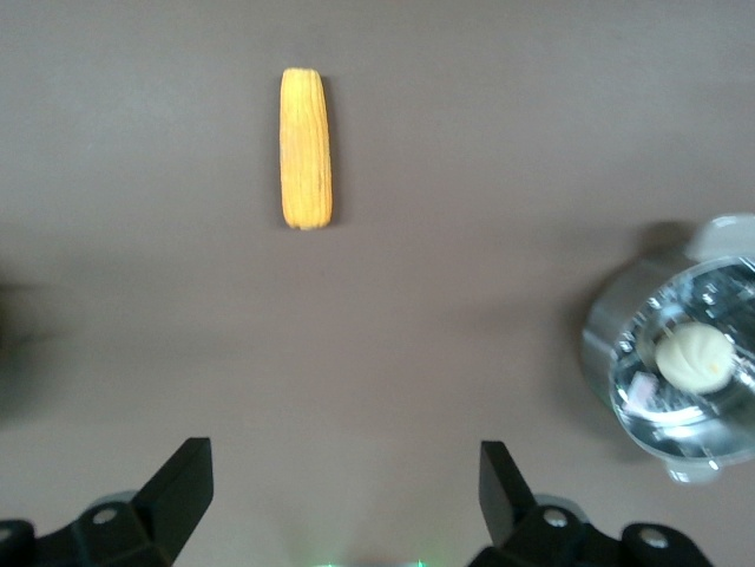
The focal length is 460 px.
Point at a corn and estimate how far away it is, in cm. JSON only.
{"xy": [304, 142], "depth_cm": 44.5}
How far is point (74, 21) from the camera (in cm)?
44.8
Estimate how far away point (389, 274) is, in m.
0.53
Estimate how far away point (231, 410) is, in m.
0.58
